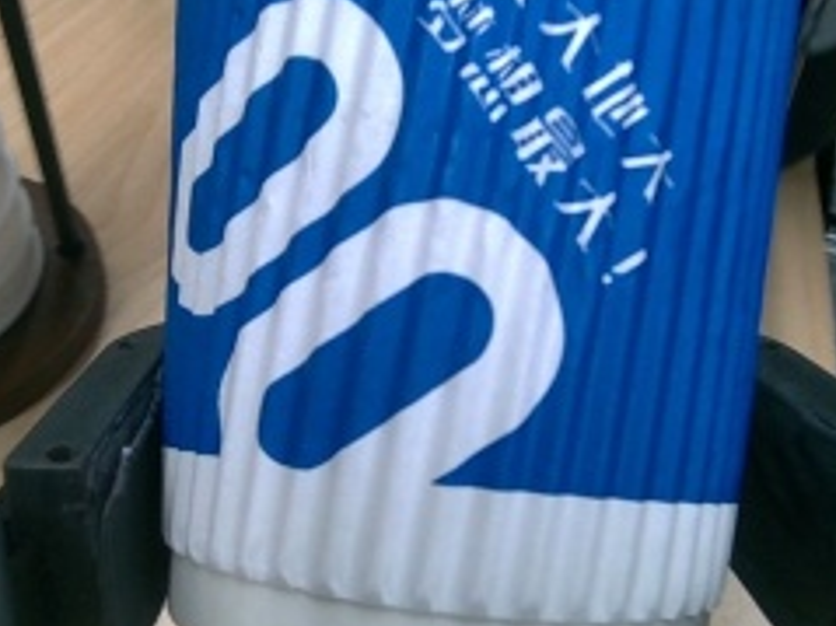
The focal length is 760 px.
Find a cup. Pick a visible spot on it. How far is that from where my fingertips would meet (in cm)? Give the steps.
Where the fingertips would meet: at (422, 379), depth ≈ 11.4 cm
Cup: at (456, 292), depth ≈ 5.9 cm
Ahead = object depth - fingertip depth = 5.9 - 11.4 = -5.5 cm
Right of the fingertips ≈ -0.2 cm
Down from the fingertips ≈ -1.0 cm
Total distance = √(ahead² + right² + down²) = √((-5.5)² + (-0.2)² + (-1.0)²) = 5.6 cm
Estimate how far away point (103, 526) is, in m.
0.066
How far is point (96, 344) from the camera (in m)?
0.233
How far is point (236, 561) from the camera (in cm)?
6.5
